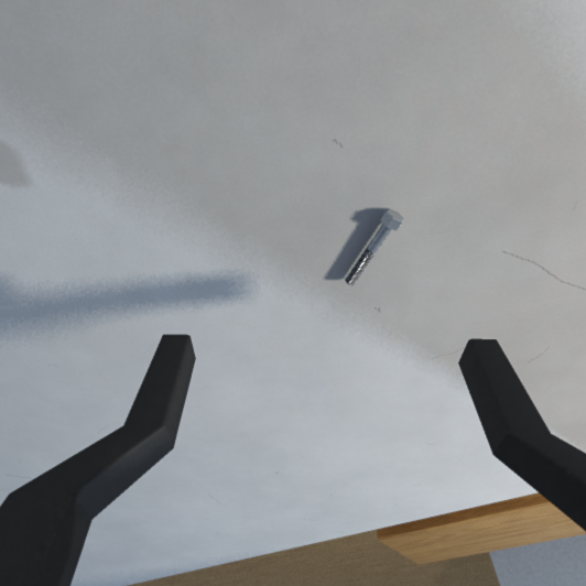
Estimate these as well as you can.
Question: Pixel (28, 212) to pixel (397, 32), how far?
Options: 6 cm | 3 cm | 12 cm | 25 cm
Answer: 12 cm

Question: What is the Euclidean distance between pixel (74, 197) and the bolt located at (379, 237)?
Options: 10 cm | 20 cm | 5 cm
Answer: 10 cm

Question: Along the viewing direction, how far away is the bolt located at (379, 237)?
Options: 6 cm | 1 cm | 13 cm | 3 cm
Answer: 13 cm

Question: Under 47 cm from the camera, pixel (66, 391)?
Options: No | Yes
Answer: Yes

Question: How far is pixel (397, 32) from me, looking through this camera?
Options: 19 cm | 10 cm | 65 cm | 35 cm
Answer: 10 cm

